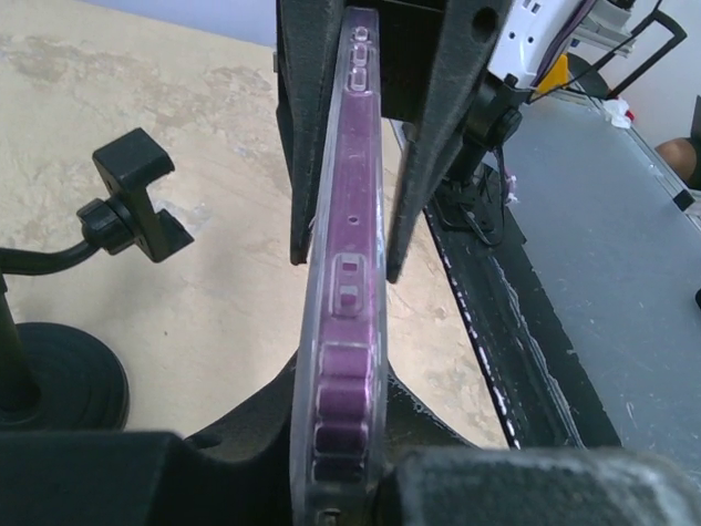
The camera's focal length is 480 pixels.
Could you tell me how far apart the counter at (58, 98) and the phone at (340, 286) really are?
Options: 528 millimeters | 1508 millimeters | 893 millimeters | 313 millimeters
528 millimeters
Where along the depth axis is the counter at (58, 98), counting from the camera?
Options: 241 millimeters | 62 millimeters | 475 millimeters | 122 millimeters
475 millimeters
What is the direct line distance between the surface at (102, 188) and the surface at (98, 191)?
5 millimeters
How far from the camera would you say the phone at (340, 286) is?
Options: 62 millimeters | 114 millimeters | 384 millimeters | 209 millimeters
62 millimeters
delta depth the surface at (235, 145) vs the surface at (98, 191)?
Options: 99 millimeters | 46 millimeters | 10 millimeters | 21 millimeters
99 millimeters
